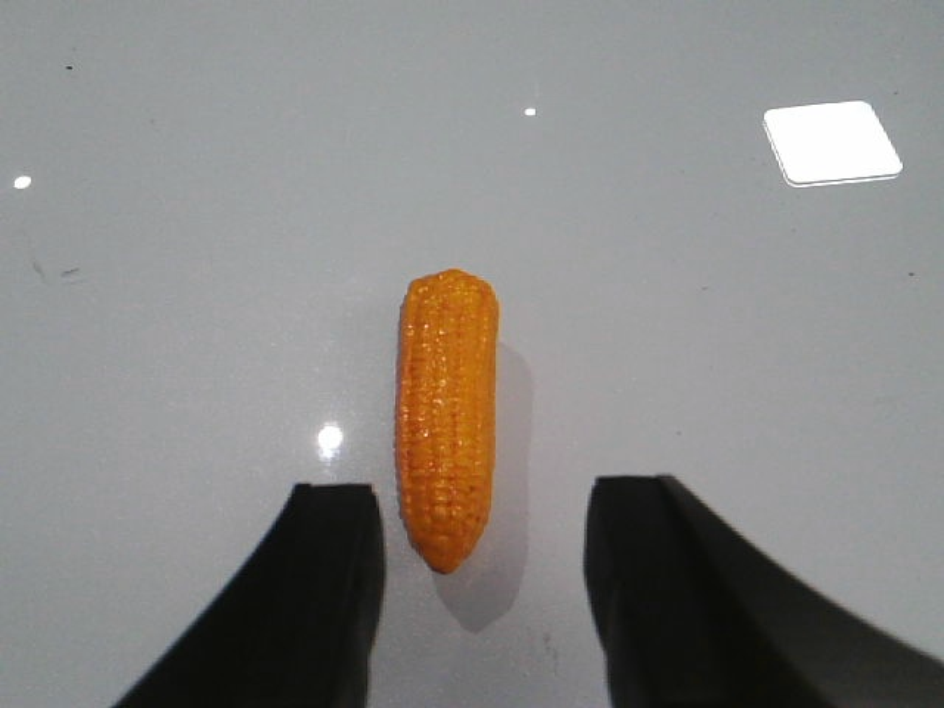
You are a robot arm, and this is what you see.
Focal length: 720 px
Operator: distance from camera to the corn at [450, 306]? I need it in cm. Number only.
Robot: 32.3
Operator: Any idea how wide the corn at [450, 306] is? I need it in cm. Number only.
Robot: 4.0
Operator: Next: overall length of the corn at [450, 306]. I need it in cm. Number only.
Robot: 13.3
